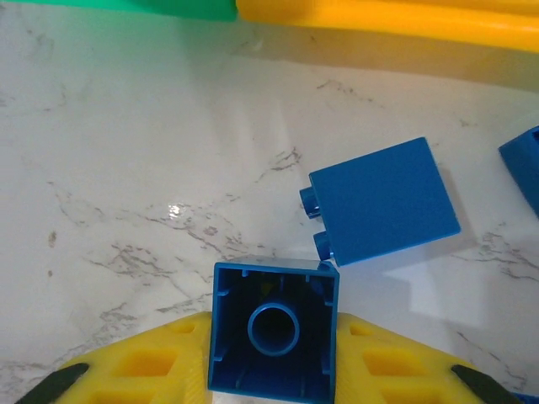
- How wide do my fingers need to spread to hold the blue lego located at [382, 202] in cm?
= 4
